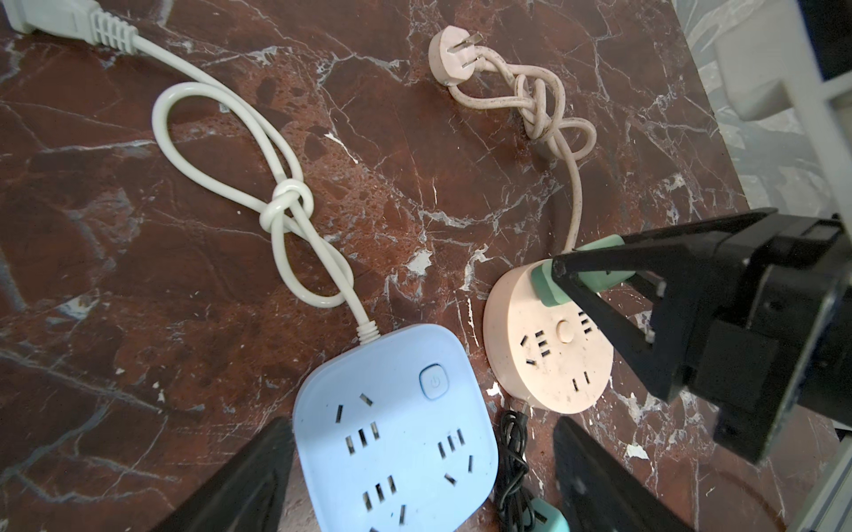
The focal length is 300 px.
### How many millimetres is the white two-prong plug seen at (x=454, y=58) from the camera along each axis? The axes are x right, y forward, z up; give signed x, y, z.
[23, 226, 146]

### From the gripper camera's point of view, where exactly is the blue square power strip? Please answer with x, y, z in millimetres using the axes x right, y forward, z up.
[-16, 151, -75]

